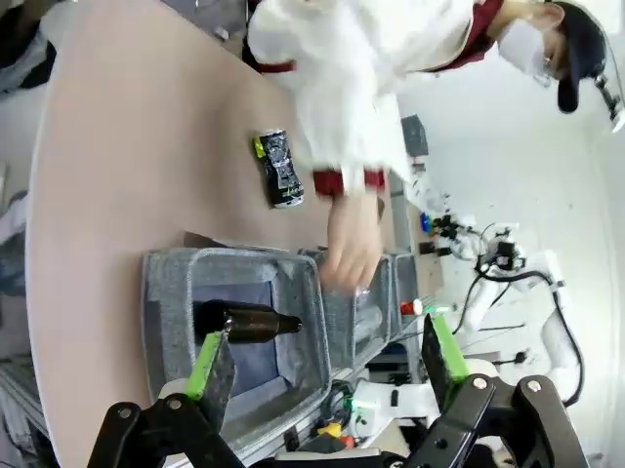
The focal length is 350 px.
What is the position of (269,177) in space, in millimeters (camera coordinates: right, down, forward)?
(-73, -103, 584)

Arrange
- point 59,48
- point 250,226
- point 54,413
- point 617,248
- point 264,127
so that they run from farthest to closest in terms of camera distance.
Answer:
point 617,248, point 264,127, point 250,226, point 59,48, point 54,413

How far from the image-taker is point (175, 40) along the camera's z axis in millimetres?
425

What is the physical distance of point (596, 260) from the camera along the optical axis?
9.877ft

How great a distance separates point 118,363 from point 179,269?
0.403 ft

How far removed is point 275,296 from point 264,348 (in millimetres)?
87

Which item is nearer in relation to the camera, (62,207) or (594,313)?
(62,207)

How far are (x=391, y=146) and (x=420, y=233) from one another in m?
1.091

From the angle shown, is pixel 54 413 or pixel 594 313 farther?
pixel 594 313

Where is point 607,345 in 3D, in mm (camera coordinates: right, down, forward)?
(3241, 1169, 2786)

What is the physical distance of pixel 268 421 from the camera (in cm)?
41.0

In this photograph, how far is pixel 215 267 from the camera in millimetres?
452

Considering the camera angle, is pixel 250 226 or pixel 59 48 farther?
pixel 250 226

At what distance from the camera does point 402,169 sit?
1.801 m

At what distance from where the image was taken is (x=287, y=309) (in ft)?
1.898

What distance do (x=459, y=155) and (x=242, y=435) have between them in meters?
4.202

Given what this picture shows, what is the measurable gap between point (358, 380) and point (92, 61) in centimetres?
116.1

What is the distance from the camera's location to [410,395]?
101.0 centimetres

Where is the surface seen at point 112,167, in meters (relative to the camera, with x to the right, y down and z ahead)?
(-0.217, -0.078, 0.338)

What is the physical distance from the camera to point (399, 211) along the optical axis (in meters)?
2.309

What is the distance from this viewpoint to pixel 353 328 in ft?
1.961

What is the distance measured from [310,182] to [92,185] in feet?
1.603

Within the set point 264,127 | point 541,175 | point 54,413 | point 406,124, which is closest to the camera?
point 54,413
